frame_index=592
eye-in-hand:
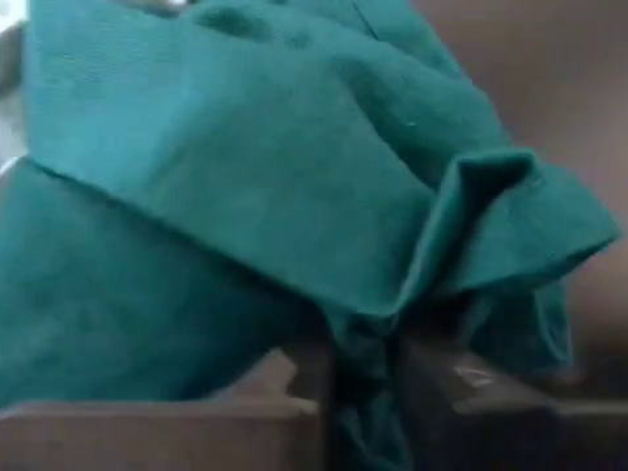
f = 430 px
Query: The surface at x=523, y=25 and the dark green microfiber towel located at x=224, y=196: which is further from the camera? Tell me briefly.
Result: The surface at x=523, y=25, I'd say.
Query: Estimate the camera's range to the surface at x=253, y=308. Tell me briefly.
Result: 9.8 cm.
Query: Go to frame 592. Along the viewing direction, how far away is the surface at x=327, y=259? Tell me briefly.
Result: Somewhere near 9.2 cm.
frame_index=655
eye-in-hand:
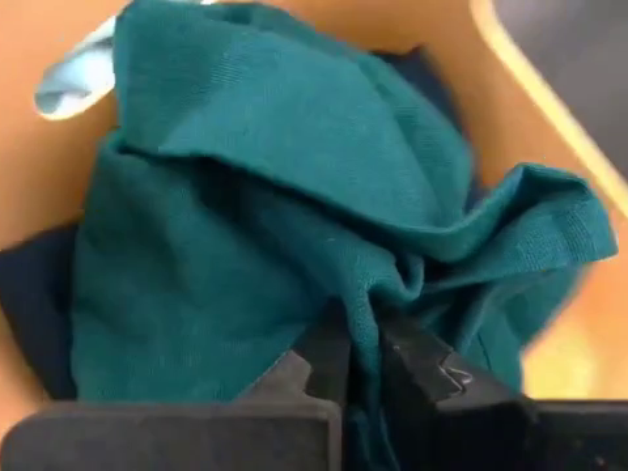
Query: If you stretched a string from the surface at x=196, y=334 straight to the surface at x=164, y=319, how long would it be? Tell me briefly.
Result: ~1.1 cm
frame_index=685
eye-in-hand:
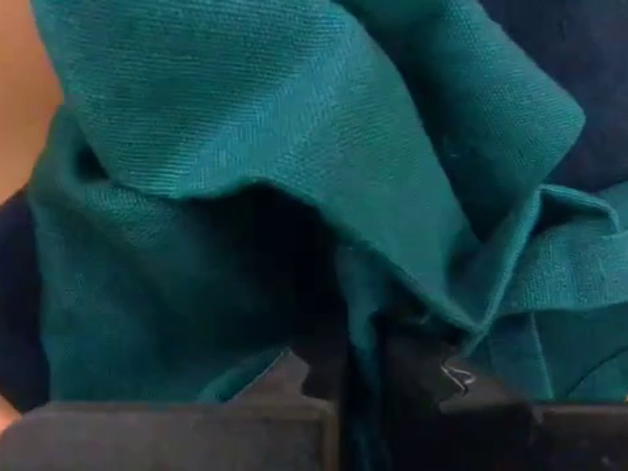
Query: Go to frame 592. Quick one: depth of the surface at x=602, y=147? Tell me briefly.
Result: Depth: 11.0 cm.
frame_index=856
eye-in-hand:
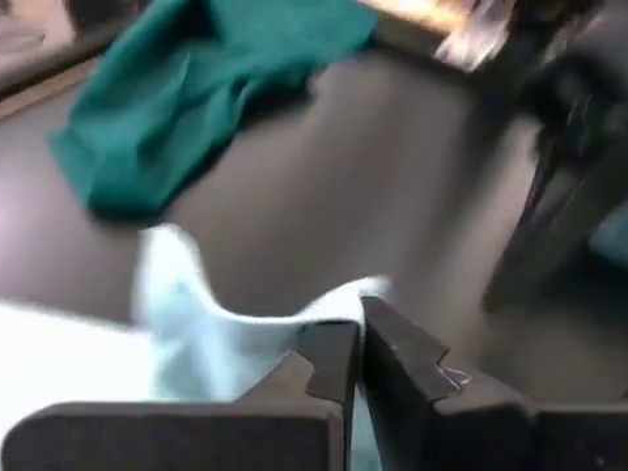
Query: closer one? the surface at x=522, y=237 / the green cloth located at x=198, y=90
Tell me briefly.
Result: Closer: the surface at x=522, y=237
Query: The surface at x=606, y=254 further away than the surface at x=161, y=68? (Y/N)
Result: N
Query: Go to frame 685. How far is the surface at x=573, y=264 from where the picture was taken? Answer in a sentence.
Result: I'd estimate 9.4 cm.
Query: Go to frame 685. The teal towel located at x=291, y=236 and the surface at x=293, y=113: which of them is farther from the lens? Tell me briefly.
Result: The teal towel located at x=291, y=236, by depth.
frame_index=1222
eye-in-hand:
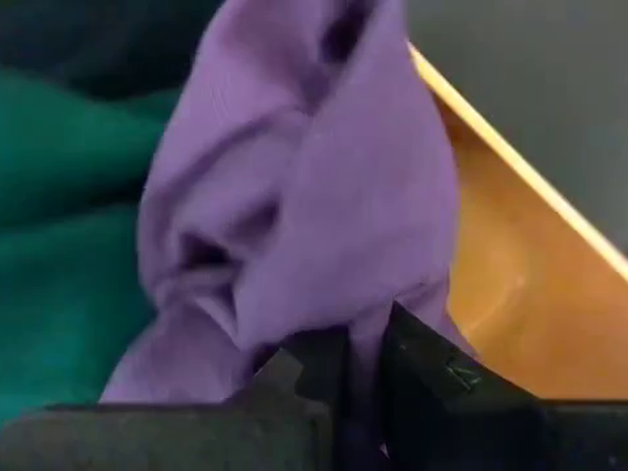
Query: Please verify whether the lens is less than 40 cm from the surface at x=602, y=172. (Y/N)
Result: Y
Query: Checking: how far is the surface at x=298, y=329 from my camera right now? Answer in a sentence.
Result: That's 8.4 cm.
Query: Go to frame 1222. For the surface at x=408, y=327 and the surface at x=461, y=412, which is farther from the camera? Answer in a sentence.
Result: The surface at x=408, y=327 is further away.
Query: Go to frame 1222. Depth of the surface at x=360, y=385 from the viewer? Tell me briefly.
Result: Somewhere near 8.7 cm.
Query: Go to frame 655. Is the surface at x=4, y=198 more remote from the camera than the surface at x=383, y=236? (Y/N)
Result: Y
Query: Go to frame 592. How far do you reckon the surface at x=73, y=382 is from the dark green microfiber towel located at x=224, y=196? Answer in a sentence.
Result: I get 5.5 cm.
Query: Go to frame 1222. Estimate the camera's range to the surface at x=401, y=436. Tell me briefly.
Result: Roughly 8.0 cm from the viewpoint.
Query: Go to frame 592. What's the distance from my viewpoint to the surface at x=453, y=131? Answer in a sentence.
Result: I'd estimate 10.3 cm.
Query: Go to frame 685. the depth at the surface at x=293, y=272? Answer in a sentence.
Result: It's roughly 10.1 cm from the lens.
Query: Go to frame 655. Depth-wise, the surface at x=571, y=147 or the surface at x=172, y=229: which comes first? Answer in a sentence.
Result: The surface at x=172, y=229 is the nearer one.
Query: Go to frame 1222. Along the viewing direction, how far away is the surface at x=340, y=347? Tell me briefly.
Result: Depth: 7.6 cm.
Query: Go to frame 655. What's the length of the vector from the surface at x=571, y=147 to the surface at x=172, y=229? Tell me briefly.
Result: About 14.7 cm.
